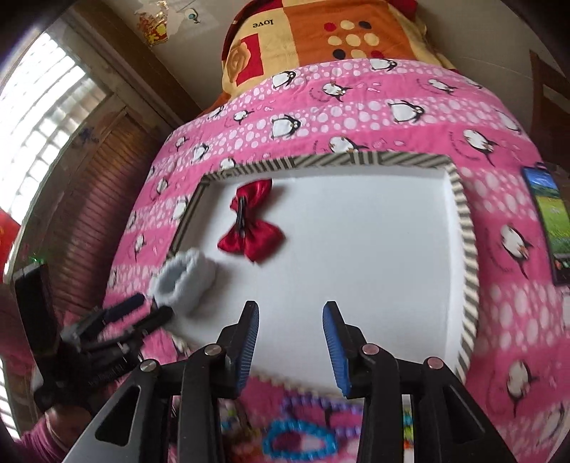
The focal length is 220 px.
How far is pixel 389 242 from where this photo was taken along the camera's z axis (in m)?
0.195

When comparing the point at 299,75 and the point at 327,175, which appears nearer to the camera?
the point at 327,175

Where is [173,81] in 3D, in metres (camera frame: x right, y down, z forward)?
(-0.434, -0.655, 0.558)

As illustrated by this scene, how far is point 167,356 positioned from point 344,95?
47.7 cm

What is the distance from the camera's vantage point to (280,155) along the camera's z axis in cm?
30.3

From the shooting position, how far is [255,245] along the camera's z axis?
0.782 feet

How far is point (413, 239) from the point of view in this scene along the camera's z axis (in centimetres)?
18.6

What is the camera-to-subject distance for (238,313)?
228 millimetres

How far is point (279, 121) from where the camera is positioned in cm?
32.4

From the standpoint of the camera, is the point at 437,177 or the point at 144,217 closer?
the point at 437,177

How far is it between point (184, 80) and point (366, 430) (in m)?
0.979

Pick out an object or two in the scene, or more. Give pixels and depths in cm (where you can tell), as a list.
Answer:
- phone (550, 221)
- red satin bow clip (251, 228): 25.2 cm
- fluffy white scrunchie (182, 281): 22.0 cm

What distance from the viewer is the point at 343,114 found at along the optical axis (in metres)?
0.279

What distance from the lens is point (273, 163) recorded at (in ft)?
0.838

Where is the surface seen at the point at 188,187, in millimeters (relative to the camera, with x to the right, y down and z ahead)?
(-187, -123, 372)

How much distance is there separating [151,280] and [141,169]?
50.4 centimetres

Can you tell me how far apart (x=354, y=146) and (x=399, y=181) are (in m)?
0.083

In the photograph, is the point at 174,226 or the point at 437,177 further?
the point at 174,226
